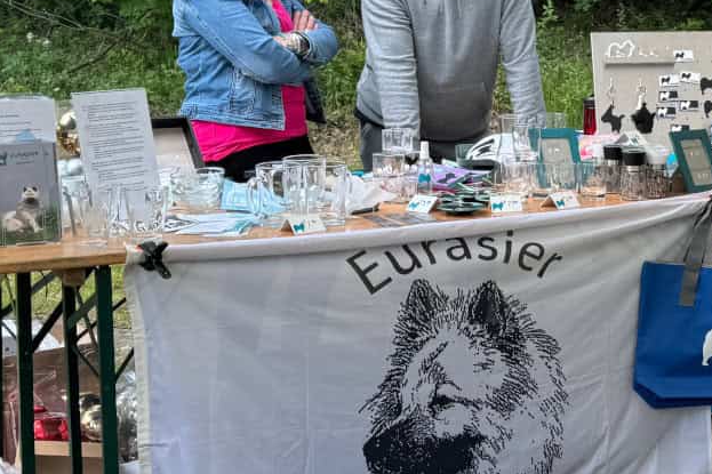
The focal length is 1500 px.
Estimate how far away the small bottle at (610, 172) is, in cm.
387.3
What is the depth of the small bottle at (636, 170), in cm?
384.4
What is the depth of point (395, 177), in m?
3.701
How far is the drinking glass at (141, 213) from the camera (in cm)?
320.5
